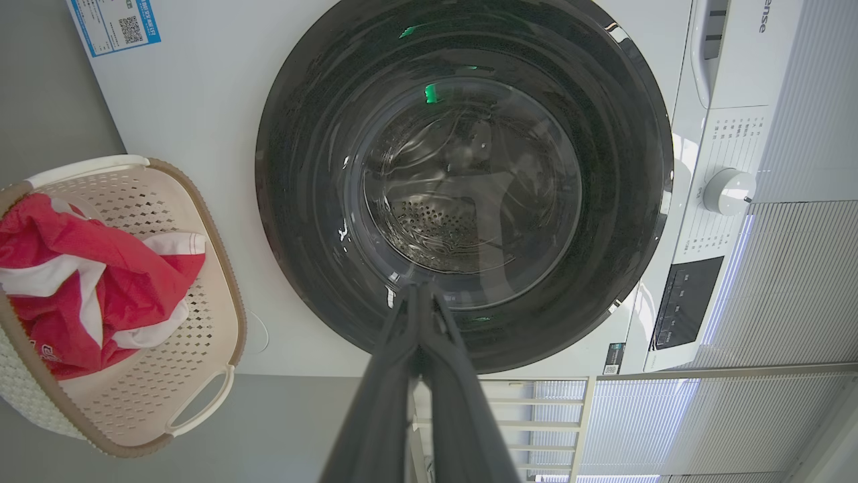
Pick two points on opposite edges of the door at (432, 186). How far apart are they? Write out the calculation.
True size: about 42.3 cm
Edges: (257, 186), (663, 186)
Size in pixels = 663 - 257 = 406 px
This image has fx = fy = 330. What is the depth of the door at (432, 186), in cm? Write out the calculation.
Distance = focal length * true size / size in pixels = 330 * 42.3 / 406 = 34.4 cm
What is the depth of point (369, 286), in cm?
42.4
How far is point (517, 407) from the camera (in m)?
1.596
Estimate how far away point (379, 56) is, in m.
0.305
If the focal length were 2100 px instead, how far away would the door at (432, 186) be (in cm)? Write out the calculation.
Distance = focal length * true size / size in pixels = 2100 * 42.3 / 406 = 218.8 cm
